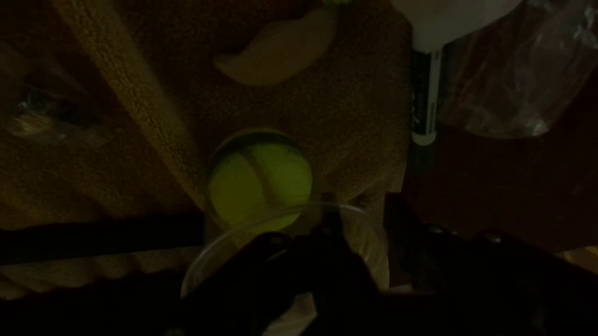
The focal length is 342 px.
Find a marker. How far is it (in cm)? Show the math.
Position in the image: (426, 93)
Edge pixels: (412, 96), (437, 97)
Apparent size = sqrt((437 - 412)**2 + (97 - 96)**2) = 25 px
Actual size ~ 1.5 cm
Distance = focal length * actual size / apparent size = 342 * 1.5 / 25 = 20.5 cm
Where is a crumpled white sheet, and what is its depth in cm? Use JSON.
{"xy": [453, 21], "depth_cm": 16.2}
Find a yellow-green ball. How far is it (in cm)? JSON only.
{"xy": [261, 182], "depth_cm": 19.2}
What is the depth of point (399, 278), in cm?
42.9
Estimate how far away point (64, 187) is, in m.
0.233
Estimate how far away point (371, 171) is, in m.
0.271
